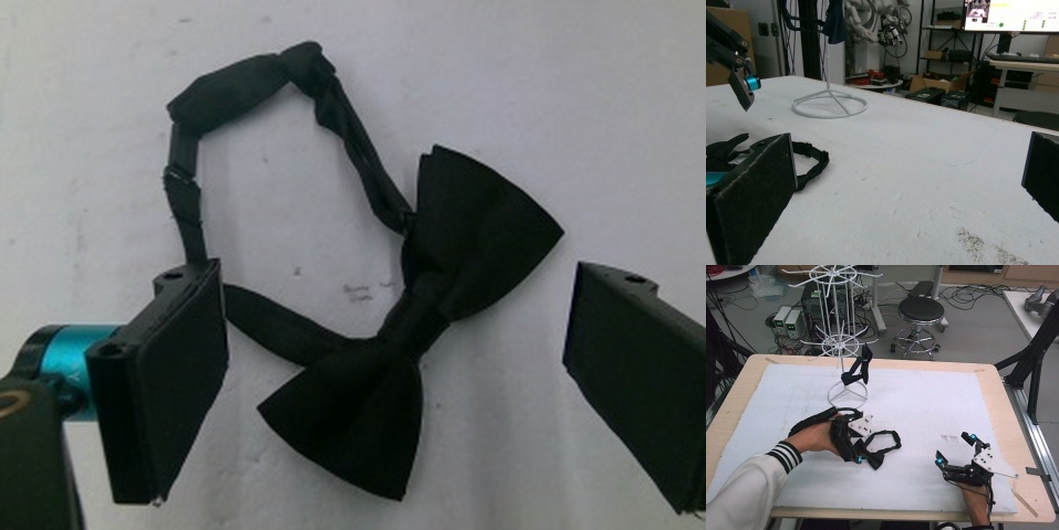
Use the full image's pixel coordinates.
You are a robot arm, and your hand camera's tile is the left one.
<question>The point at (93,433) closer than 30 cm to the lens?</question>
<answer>yep</answer>
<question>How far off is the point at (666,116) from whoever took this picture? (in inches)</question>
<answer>6.2 in</answer>
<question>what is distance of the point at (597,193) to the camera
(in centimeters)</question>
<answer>15.3 cm</answer>
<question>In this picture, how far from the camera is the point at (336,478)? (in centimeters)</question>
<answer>14.4 cm</answer>
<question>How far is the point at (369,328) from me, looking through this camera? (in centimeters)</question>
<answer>15.2 cm</answer>
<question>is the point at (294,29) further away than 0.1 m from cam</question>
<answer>yep</answer>
